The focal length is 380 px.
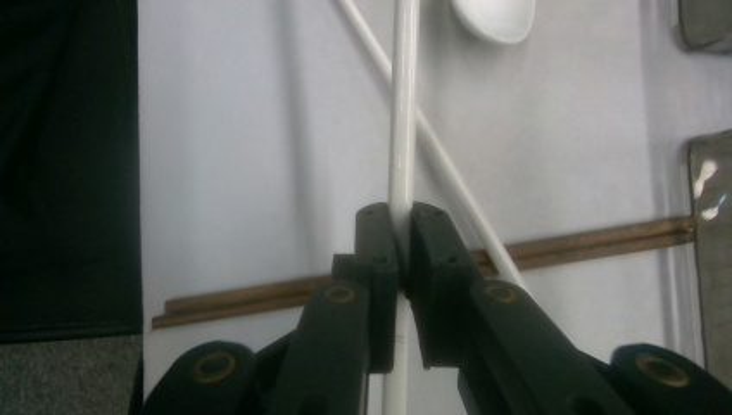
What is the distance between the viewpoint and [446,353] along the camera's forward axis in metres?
0.073

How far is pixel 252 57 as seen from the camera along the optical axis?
14.6cm

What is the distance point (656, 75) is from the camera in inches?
7.76

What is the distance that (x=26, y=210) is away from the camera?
17.6 cm

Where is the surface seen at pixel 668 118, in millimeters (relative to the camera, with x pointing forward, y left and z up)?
(198, -162, 48)

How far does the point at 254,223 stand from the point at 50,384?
66.9cm

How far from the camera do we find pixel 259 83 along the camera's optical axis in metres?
0.147

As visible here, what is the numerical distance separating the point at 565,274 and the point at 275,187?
0.461 ft

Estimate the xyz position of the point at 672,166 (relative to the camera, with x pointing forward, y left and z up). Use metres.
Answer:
(0.198, -0.163, 0.022)

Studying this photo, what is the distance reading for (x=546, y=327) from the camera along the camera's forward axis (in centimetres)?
5.8

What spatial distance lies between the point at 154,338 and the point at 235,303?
0.099 feet

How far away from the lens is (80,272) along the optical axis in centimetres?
20.6

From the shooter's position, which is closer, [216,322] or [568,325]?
[216,322]

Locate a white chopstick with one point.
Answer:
[403, 111]

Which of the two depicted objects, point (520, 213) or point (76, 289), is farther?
point (76, 289)

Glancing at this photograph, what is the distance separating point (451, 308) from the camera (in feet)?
0.235

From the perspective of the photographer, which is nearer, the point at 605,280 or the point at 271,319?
the point at 271,319

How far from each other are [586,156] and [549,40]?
59mm
